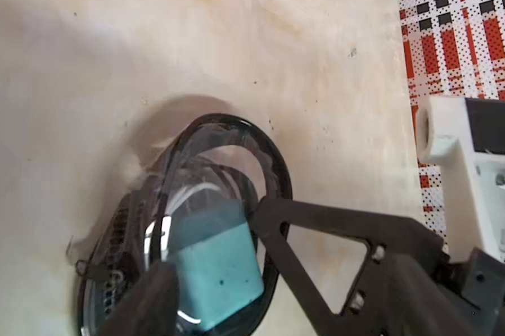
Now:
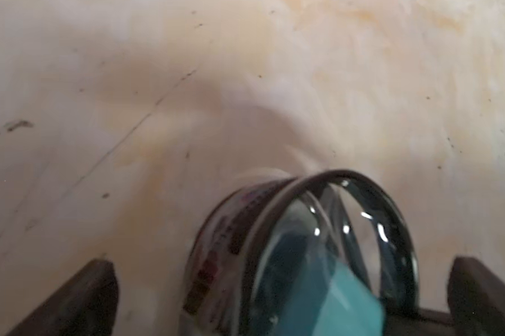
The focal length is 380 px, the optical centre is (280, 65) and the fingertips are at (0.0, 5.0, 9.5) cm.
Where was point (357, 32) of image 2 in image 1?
[191, 8]
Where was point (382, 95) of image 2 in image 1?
[208, 67]
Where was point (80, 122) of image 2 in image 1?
out of view
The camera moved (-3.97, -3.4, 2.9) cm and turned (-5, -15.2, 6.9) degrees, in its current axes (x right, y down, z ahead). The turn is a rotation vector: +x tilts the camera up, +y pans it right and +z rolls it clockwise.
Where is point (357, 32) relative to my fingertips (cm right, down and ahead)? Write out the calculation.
Same point in image 1: (191, 8)
Lens distortion: small
Corrected for the turn = (191, 8) rotated by (5, 15.2, -6.9) degrees = (285, -19)
Shift in x = 285 - 357 = -72 px
Pixels from centre = 285 - 280 = 5 px
Depth = (focal length × move right - pixels from centre × move ahead) / shift = (380 × (-3.97) - 5 × 2.9) / (-72) = (-1508.6 - 14.5) / (-72) = -1523.1 / (-72) = 21.2 cm
Right of the camera = (x - centre x) × depth / focal length = (357 - 280) × 21.2 / 380 = 4.3 cm
Down from the camera = (y - centre y) × depth / focal length = (32 - 65) × 21.2 / 380 = -1.8 cm
From the fingertips = (right, down, depth) - fingertips = (4.3, -1.8, 21.2) - (0.0, 5.0, 9.5) = (4.3, -6.8, 11.7) cm
Between the fingers? no
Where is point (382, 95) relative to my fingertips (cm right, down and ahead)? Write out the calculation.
Same point in image 1: (208, 67)
Lens distortion: small
Corrected for the turn = (208, 67) rotated by (5, 15.2, -6.9) degrees = (308, 36)
Shift in x = 308 - 382 = -74 px
Pixels from centre = 308 - 280 = 28 px
Depth = (focal length × move right - pixels from centre × move ahead) / shift = (380 × (-3.97) - 28 × 2.9) / (-74) = (-1508.6 - 81.2) / (-74) = -1589.8 / (-74) = 21.5 cm
Right of the camera = (x - centre x) × depth / focal length = (382 - 280) × 21.5 / 380 = 5.8 cm
Down from the camera = (y - centre y) × depth / focal length = (95 - 65) × 21.5 / 380 = 1.7 cm
From the fingertips = (right, down, depth) - fingertips = (5.8, 1.7, 21.5) - (0.0, 5.0, 9.5) = (5.8, -3.3, 12.0) cm
Between the fingers? no
